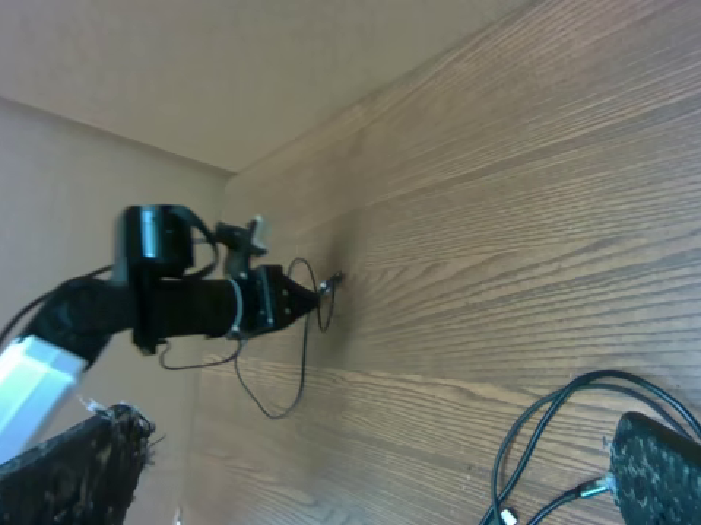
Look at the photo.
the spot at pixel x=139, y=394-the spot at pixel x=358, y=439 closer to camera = the spot at pixel x=358, y=439
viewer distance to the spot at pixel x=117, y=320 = 41.2 centimetres
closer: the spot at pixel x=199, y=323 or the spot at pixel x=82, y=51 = the spot at pixel x=199, y=323
